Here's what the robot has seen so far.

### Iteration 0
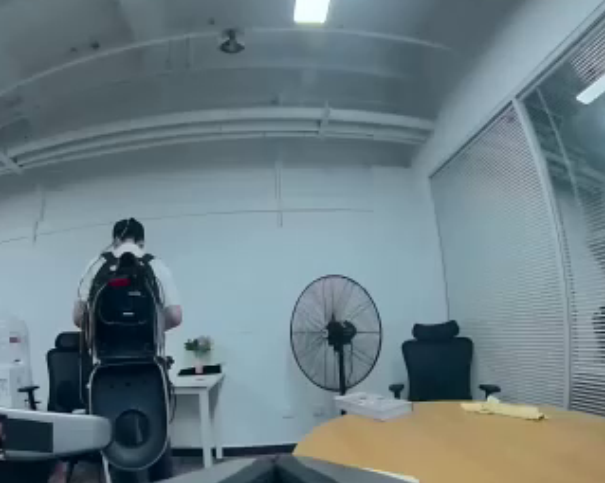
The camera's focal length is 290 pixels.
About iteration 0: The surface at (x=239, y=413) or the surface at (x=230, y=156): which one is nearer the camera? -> The surface at (x=239, y=413)

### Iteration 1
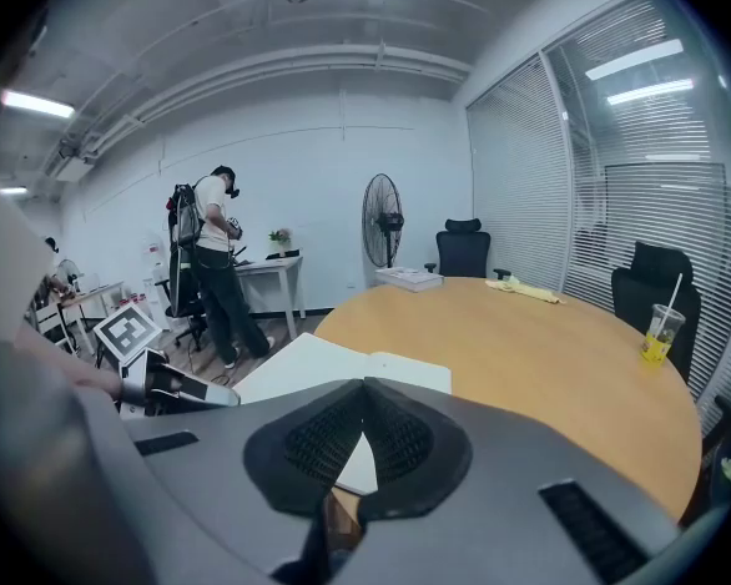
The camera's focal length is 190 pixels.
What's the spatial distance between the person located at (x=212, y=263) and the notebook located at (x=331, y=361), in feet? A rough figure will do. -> 4 feet
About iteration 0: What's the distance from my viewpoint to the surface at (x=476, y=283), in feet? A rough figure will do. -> 6 feet
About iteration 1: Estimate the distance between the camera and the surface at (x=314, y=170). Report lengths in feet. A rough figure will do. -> 6 feet
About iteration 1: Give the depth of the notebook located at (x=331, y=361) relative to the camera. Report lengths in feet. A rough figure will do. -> 1 foot
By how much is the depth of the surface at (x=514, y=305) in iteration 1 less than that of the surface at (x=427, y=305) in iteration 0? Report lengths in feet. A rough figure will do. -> 6 feet
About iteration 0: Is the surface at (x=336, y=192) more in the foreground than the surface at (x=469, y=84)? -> No
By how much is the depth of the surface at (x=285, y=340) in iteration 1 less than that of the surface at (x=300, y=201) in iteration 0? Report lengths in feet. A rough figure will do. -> 3 feet
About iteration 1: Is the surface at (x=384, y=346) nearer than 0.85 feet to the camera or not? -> No
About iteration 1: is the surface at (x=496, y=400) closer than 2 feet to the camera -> Yes
